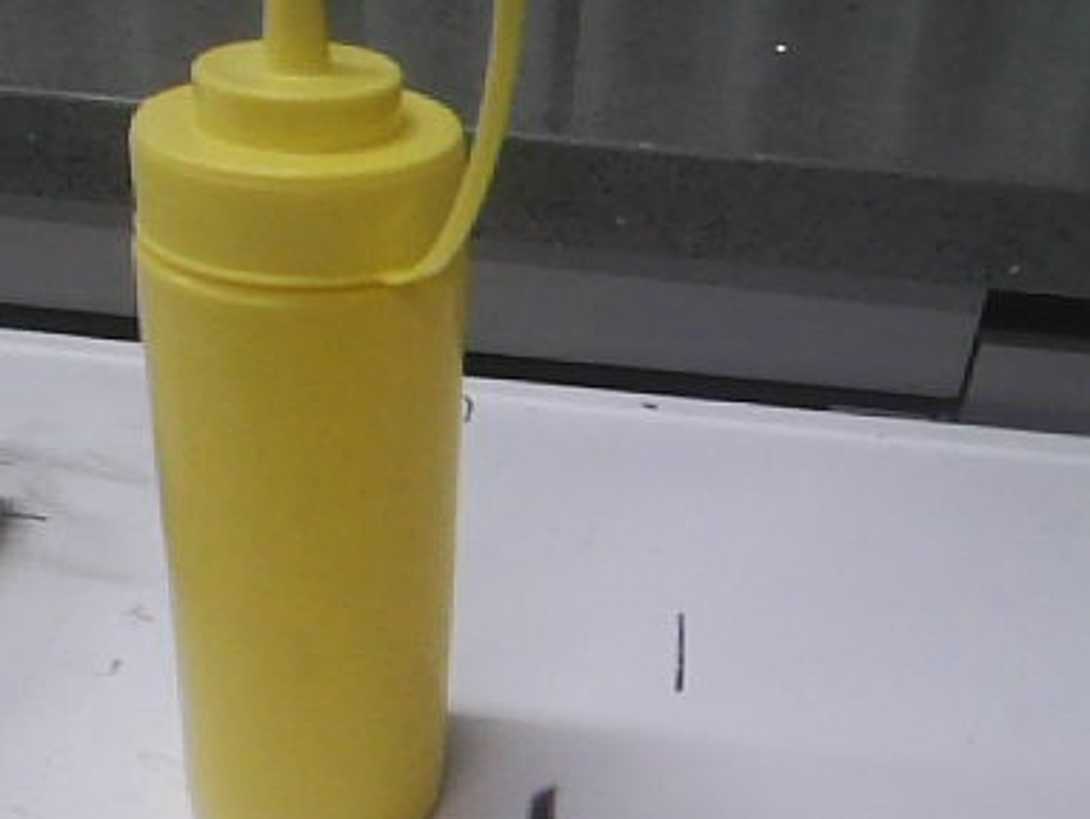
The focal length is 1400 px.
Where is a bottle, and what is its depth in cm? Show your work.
Position in the image: (318, 469)
Opposite edges: (150, 369), (459, 402)
Apparent size = sqrt((459 - 150)^2 + (402 - 369)^2) = 311 px
True size ≈ 5.9 cm
Depth = focal length * true size / apparent size = 1400 * 5.9 / 311 = 26.6 cm
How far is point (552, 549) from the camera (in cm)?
44.6
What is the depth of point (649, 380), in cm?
54.5
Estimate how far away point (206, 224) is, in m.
0.24
